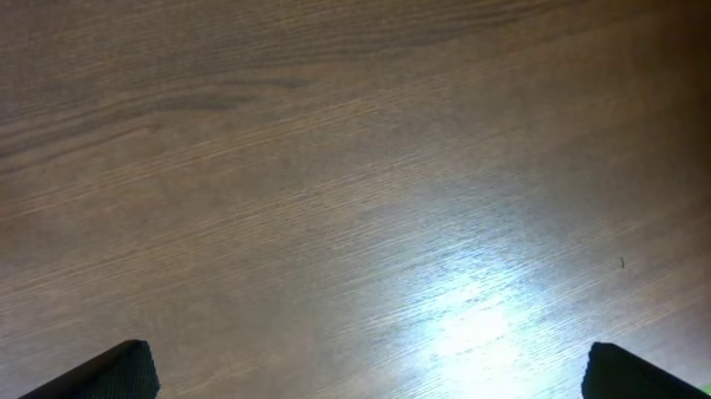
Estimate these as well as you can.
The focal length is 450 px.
How far is the spot at pixel <211, 36> from me, looking through this camera? No need to be exact.
29 centimetres
Guess how far the spot at pixel <147, 371> is from the lens. No need to be exact.
9 centimetres
How far does the spot at pixel <323, 179> lie from the point of view of this shot? No need to be exact.
32 centimetres
